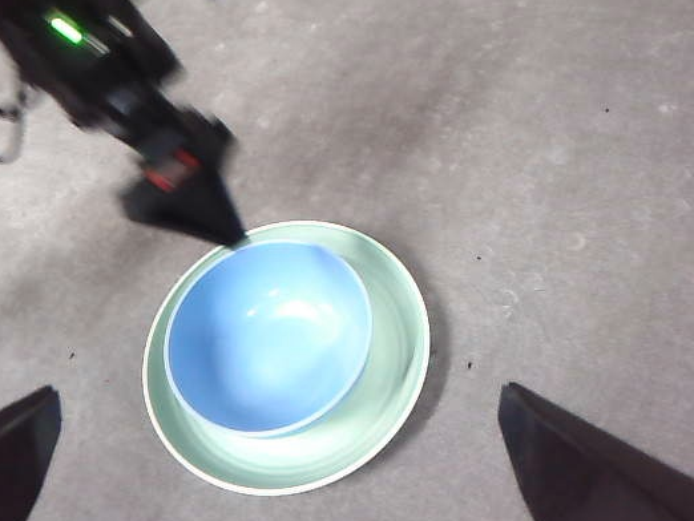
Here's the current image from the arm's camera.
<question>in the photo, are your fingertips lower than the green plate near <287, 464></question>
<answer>no</answer>
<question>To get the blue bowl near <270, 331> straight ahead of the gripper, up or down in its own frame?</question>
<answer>down</answer>
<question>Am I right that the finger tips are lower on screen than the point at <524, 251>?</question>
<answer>yes</answer>
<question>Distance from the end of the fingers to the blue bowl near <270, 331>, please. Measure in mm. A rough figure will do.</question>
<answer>315 mm</answer>
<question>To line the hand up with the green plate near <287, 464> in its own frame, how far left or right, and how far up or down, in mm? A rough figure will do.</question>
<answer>5 mm right, 189 mm down</answer>
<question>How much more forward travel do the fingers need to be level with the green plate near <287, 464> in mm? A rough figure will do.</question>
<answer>207 mm</answer>
